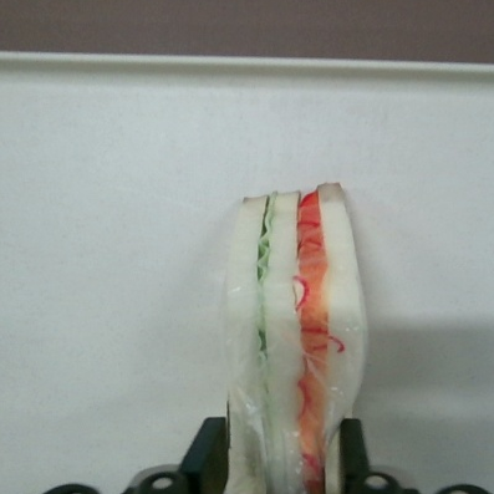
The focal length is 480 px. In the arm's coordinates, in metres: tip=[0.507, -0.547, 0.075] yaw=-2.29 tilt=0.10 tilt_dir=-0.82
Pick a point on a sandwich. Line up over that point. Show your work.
Sandwich: at (299, 331)
Where the gripper would land: (284, 442)
Error right in the picture ≈ 0.005 m
Error up in the picture ≈ 0.038 m
Picture right, in the arm's axes = (cos(yaw), sin(yaw)) = (cos(-2.29), sin(-2.29)) = (-0.659, -0.752)
Picture up, in the arm's axes = (-sin(yaw), cos(yaw)) = (0.752, -0.659)
Move = error right × picture right + error up × picture up = 0.005 × (-0.659, -0.752) + 0.038 × (0.752, -0.659) = (0.025, -0.029) m
New position = tip + move = (0.507, -0.547) + (0.025, -0.029) = (0.532, -0.576) m
Length of the move = √(0.025² + (-0.029)²) = 0.038 m
Lined up to begin with (within 0.02 m)? 0.038 ≥ 0.02, so no
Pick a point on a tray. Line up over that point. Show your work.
Tray: at (70, 230)
Where the gripper would land: (284, 442)
Error right in the picture ≈ -0.103 m
Error up in the picture ≈ 0.076 m
Picture right, in the arm's axes = (cos(yaw), sin(yaw)) = (cos(-2.29), sin(-2.29)) = (-0.659, -0.752)
Picture up, in the arm's axes = (-sin(yaw), cos(yaw)) = (0.752, -0.659)
Move = error right × picture right + error up × picture up = -0.103 × (-0.659, -0.752) + 0.076 × (0.752, -0.659) = (0.125, 0.027) m
New position = tip + move = (0.507, -0.547) + (0.125, 0.027) = (0.632, -0.520) m
Length of the move = √(0.125² + 0.027²) = 0.128 m
Lined up to begin with (within 0.02 m)? 0.128 ≥ 0.02, so no
